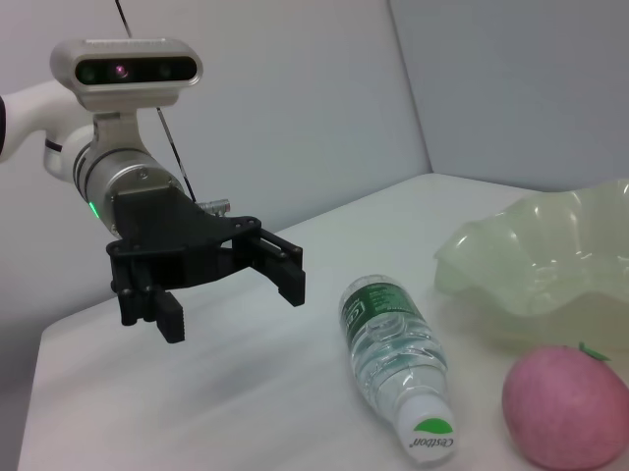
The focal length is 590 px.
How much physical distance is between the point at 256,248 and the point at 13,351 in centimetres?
59.3

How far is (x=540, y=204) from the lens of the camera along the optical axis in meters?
0.533

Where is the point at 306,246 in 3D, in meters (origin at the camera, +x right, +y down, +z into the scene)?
(-0.020, 0.013, 0.777)

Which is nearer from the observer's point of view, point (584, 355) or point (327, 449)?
point (584, 355)

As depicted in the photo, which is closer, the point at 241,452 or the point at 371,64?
the point at 241,452

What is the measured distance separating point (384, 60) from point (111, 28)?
1.256 ft

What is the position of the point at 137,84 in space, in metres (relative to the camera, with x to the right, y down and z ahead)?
(-0.106, -0.088, 0.345)

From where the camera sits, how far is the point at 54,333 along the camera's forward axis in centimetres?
74.3

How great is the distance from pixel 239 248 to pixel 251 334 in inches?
9.19

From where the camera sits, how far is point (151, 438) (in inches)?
17.99

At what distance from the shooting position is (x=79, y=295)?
0.821 m

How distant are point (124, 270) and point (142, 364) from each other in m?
0.293

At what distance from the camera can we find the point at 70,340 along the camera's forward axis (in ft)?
2.295

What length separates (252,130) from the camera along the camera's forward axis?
0.851m

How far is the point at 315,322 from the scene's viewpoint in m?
0.561

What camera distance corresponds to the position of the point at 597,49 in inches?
22.65

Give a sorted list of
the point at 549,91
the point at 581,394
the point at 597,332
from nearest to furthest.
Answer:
the point at 581,394 → the point at 597,332 → the point at 549,91

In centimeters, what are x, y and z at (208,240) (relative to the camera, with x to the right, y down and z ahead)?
(-6.4, 0.2, 33.8)

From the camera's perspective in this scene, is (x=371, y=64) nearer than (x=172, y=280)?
No

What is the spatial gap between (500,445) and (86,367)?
440 mm

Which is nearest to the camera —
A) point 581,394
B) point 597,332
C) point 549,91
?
point 581,394

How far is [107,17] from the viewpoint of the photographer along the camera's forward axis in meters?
0.751

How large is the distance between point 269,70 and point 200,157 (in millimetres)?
156
